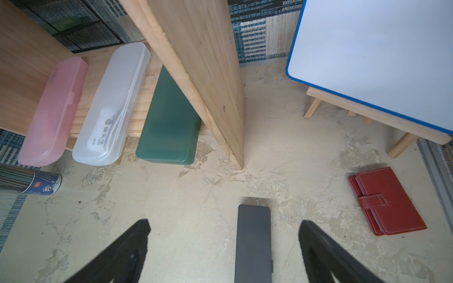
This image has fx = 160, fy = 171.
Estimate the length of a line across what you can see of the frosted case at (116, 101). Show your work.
Actual size ≈ 22.3 cm
Opposite edges: (91, 165), (140, 42)
Apparent size = √((140 − 91)² + (165 − 42)²) = 132 px
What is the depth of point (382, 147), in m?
0.35
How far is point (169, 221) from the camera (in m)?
0.40
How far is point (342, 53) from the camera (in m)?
0.28
